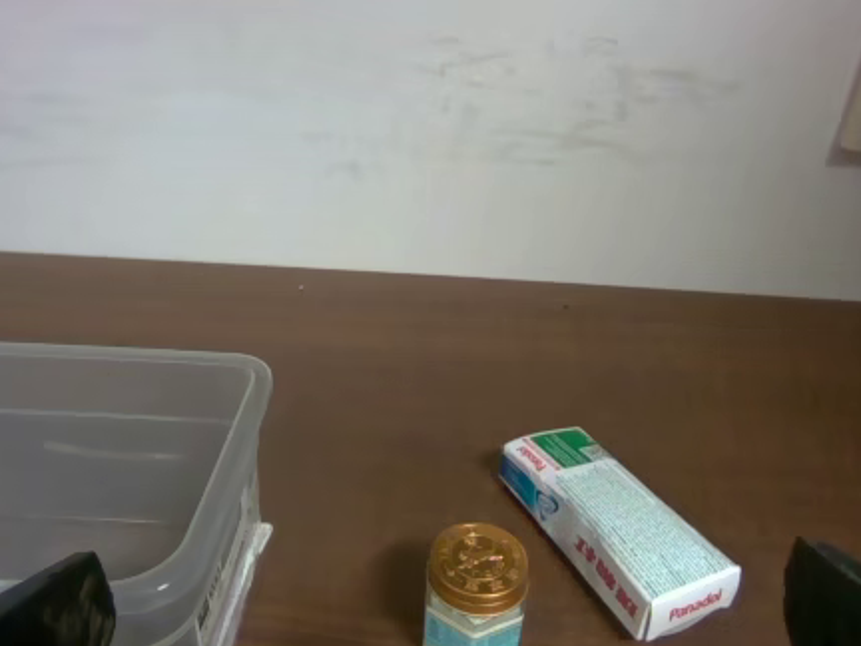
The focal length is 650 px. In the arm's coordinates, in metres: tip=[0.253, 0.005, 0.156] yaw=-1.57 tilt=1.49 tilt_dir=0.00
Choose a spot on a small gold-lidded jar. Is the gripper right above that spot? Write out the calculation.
Small gold-lidded jar: pixel (477, 565)
Spot straight below the gripper: below the image
Error right in the image ≈ 0.027 m
Error up in the image ≈ 0.112 m
Image right, in the arm's axes = (cos(yaw), sin(yaw)) = (cos(-1.57), sin(-1.57)) = (0.001, -1.000)
Image up, in the arm's axes = (-sin(yaw), cos(yaw)) = (1.000, 0.001)
Move = error right × image right + error up × image up = 0.027 × (0.001, -1.000) + 0.112 × (1.000, 0.001) = (0.112, -0.027) m
Goal = tip + move = (0.253, 0.005) + (0.112, -0.027) = (0.365, -0.022) m
Distance to move = √(0.112² + (-0.027)²) = 0.115 m
Lined up (within 0.02 m)? 0.115 ≥ 0.02, so no
